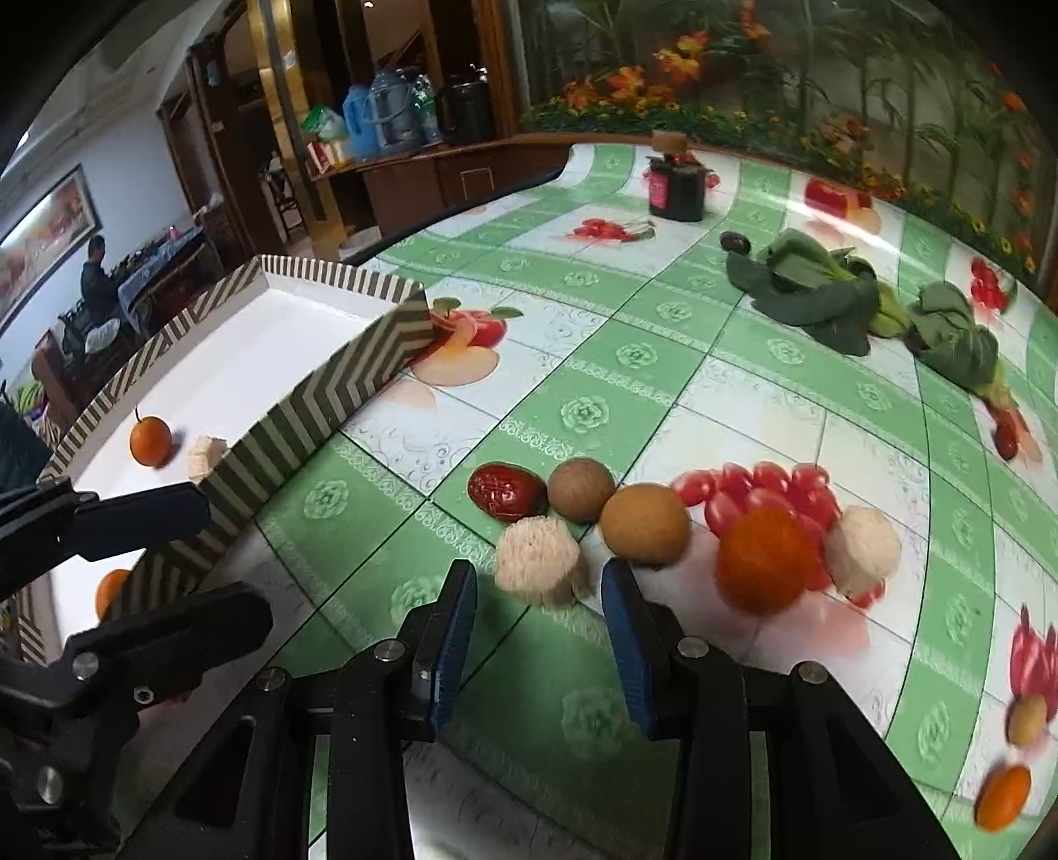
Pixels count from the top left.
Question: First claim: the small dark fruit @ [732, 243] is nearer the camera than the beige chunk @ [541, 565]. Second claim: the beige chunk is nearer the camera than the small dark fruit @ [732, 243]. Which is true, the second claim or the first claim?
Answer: The second claim

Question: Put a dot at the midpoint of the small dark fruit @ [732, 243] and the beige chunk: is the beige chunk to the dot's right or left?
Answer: Left

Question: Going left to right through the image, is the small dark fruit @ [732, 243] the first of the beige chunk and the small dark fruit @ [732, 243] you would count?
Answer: No

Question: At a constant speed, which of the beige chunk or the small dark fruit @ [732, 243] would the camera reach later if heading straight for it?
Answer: The small dark fruit

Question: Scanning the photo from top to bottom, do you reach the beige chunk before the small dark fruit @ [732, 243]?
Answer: No

